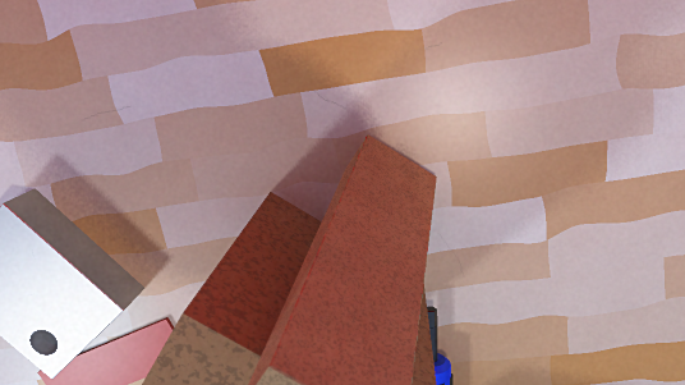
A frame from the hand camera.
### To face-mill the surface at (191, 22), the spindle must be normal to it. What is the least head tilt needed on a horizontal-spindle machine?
90 deg

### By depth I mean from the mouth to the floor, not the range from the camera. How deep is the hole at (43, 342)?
0.5 inches

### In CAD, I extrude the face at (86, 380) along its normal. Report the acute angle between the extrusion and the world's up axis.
0 deg

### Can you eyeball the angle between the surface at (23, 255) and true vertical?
90 deg

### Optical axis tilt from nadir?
16 deg

